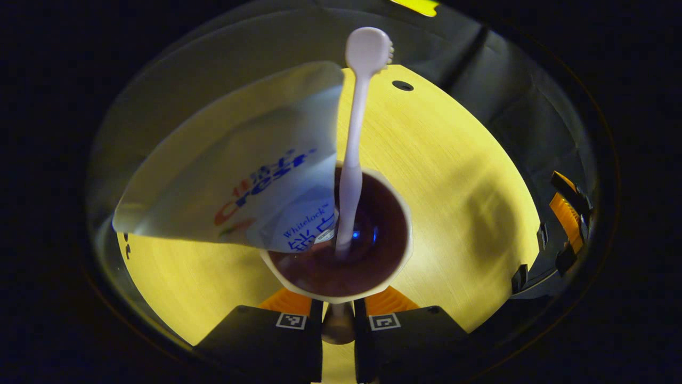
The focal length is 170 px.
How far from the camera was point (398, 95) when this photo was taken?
304 mm

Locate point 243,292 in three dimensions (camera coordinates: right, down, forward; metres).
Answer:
(-0.131, 0.148, 0.168)

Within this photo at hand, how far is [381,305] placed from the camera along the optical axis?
0.235ft

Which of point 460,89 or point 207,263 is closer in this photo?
point 207,263

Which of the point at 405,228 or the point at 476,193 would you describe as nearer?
the point at 405,228

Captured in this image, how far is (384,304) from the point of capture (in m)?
0.072

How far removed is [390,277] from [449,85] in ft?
2.499

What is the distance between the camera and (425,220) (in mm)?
220

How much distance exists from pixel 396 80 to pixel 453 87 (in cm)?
34.6

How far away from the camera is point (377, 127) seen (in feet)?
0.873

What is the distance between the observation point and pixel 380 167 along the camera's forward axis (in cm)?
24.1

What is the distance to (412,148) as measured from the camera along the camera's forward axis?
260mm

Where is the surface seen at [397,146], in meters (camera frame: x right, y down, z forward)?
(0.094, -0.093, 0.257)

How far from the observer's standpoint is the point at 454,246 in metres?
0.208

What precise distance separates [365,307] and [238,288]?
196 mm

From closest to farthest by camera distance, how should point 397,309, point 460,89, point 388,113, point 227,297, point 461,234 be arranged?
1. point 397,309
2. point 227,297
3. point 461,234
4. point 388,113
5. point 460,89

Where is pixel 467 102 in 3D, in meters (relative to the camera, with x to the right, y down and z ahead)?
(0.494, -0.415, 0.422)

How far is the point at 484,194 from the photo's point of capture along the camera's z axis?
24.6 centimetres

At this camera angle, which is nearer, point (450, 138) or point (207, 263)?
point (207, 263)

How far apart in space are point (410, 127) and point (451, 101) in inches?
9.64

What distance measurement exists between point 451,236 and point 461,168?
0.150 meters

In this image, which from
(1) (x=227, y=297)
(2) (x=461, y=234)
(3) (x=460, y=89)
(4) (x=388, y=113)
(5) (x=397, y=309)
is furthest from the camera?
(3) (x=460, y=89)

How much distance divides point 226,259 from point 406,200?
271 millimetres
